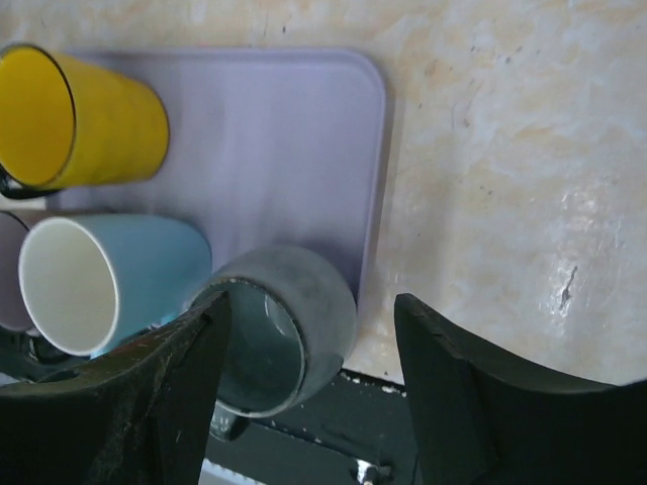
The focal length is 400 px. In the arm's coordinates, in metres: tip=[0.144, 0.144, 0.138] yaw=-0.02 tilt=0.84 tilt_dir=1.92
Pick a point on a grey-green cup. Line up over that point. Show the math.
Grey-green cup: at (318, 293)
Where the gripper would land: (387, 257)
Gap right in the image ≈ -0.025 m
Gap up in the image ≈ -0.014 m
Image right, in the arm's axes = (cos(yaw), sin(yaw)) = (cos(-0.02), sin(-0.02)) = (1.000, -0.020)
Image up, in the arm's axes = (-sin(yaw), cos(yaw)) = (0.020, 1.000)
Move = gap right × image right + gap up × image up = -0.025 × (1.000, -0.020) + (-0.014) × (0.020, 1.000) = (-0.025, -0.013) m
New position = tip + move = (0.144, 0.144) + (-0.025, -0.013) = (0.119, 0.131) m
Distance to move = √((-0.025)² + (-0.013)²) = 0.028 m
Lined up before moving (within 0.02 m)? 0.028 ≥ 0.02, so no
